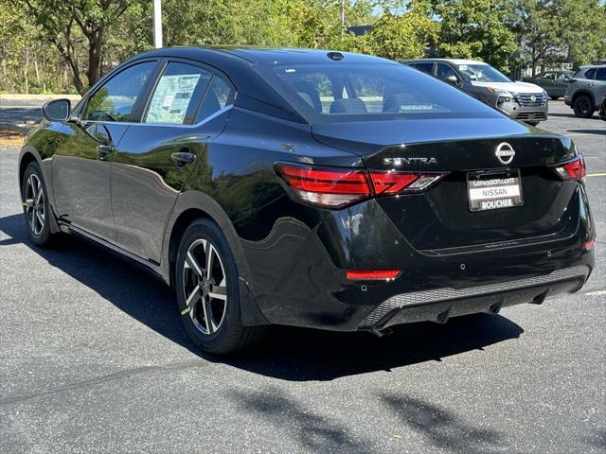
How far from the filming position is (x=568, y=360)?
14.3ft

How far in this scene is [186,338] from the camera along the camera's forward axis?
4652 millimetres

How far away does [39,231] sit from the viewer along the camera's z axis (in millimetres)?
6715

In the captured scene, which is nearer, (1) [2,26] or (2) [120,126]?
(2) [120,126]

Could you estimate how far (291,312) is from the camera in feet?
12.4

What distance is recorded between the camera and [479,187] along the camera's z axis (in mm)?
3771

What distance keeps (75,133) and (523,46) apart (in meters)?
56.1

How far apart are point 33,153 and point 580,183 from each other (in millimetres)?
4393

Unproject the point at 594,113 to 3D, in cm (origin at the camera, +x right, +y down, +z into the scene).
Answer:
(1010, -392, 2784)

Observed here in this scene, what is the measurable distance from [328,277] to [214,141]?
42.9 inches

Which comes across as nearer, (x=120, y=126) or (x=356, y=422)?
(x=356, y=422)

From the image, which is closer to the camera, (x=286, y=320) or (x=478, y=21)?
(x=286, y=320)

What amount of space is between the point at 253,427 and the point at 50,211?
3496 millimetres

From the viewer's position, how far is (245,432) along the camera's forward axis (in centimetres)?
343

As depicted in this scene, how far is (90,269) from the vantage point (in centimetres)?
621

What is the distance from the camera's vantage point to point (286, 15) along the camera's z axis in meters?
36.8

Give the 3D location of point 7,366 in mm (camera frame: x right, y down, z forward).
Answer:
(-1533, 724, 4160)

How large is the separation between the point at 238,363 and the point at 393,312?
1.04m

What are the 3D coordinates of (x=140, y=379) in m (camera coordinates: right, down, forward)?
(-0.81, 0.76, 4.00)

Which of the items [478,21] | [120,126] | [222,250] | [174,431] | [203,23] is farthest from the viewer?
[478,21]

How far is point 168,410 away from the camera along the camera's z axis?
3.63 metres

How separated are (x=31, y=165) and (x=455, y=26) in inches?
1824

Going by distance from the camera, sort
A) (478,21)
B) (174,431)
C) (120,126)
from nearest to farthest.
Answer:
(174,431) < (120,126) < (478,21)
